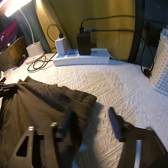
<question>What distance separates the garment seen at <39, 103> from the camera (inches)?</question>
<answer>Close to 5.5 inches.</answer>
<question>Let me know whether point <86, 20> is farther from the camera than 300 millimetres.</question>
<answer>No</answer>
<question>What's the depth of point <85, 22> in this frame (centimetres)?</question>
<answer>20.2 centimetres.</answer>
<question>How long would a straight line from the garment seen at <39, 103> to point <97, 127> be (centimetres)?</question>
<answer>It comes to 11.9 centimetres.</answer>
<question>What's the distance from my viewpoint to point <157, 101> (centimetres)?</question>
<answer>It's roughly 12.4 centimetres from the lens.</answer>
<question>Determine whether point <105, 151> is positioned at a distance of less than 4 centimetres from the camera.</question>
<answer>No</answer>
